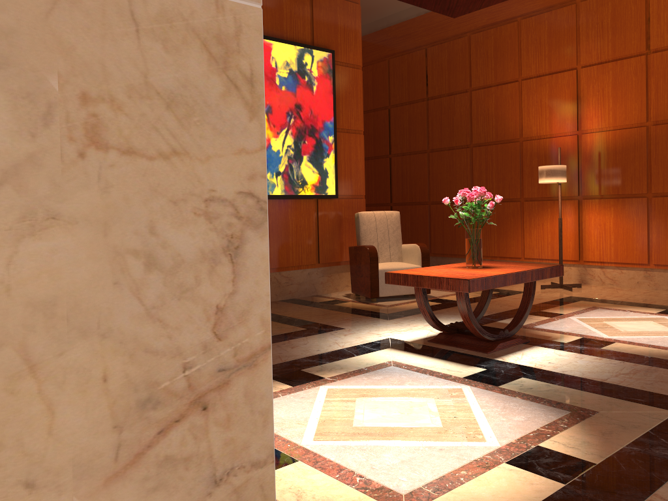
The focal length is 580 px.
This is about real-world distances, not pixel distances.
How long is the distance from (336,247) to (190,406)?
6.36m

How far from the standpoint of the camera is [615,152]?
22.3 feet

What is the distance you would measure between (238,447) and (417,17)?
9235mm

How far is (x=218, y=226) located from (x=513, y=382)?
117 inches

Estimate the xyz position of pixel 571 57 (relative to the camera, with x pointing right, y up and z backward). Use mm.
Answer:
(2937, 2096, -7140)

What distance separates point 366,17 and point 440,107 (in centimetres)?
216

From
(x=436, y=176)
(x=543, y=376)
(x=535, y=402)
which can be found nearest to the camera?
(x=535, y=402)

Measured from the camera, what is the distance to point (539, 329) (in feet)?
15.0

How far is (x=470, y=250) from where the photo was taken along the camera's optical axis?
13.8 feet

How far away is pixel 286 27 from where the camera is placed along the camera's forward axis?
642 cm

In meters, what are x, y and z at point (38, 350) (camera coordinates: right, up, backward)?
(-0.24, -0.10, -0.48)

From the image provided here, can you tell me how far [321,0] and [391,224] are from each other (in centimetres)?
274

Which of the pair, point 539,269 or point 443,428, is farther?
point 539,269

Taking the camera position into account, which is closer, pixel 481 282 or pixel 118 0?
pixel 118 0

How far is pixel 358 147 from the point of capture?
714 cm

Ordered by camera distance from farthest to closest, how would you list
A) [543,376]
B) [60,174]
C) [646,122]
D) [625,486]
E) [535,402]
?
[646,122], [543,376], [535,402], [625,486], [60,174]

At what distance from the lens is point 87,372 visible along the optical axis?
0.50 metres

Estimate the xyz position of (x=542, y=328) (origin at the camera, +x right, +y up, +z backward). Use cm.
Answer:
(166, -81, -461)

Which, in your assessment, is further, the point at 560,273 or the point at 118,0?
the point at 560,273

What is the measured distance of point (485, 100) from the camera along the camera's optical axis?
8.11 meters

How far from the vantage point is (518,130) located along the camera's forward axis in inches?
304

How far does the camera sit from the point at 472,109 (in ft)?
27.1

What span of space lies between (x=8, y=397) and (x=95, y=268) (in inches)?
4.8
